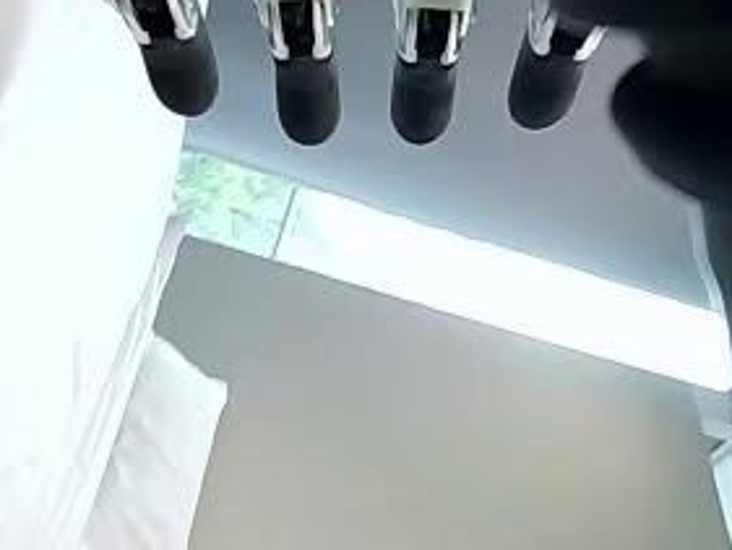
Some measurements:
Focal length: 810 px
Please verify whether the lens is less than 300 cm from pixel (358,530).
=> yes
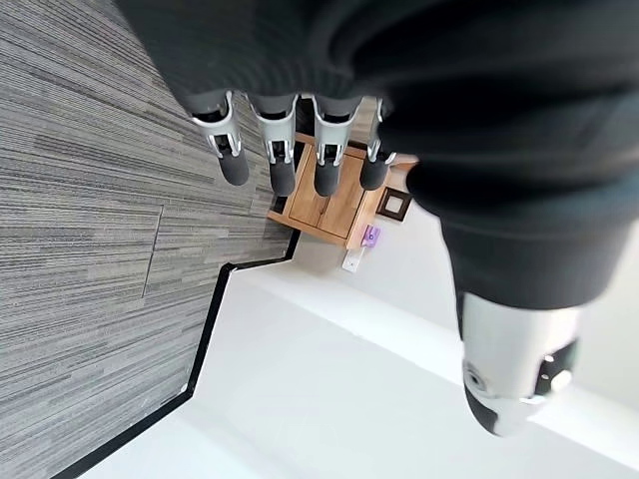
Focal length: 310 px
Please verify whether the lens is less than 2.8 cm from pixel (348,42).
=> no
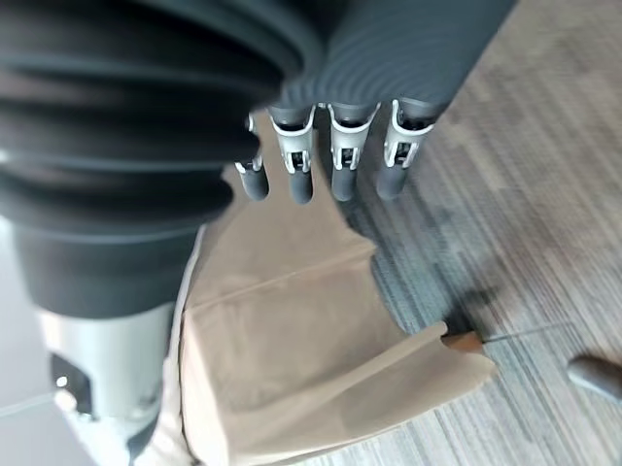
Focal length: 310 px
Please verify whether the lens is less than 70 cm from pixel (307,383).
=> yes
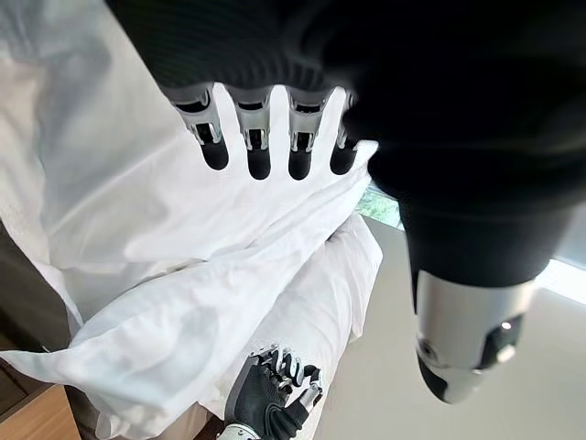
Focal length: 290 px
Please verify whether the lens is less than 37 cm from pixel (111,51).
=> yes
